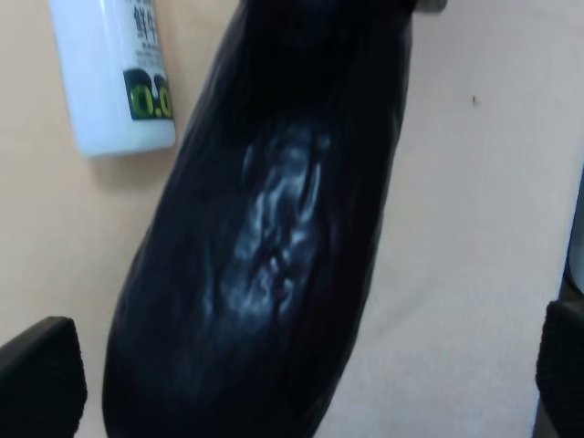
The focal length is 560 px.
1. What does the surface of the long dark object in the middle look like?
It is glossy and slightly wrinkled, with pale reflections of light on it.
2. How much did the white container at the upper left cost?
I can't tell its price from the photo.
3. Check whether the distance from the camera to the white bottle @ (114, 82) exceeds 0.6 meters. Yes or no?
no
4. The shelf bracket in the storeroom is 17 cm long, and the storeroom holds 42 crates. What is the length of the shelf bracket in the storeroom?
The shelf bracket is 17 cm long.
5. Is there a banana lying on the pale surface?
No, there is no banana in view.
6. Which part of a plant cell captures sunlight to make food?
The chloroplast
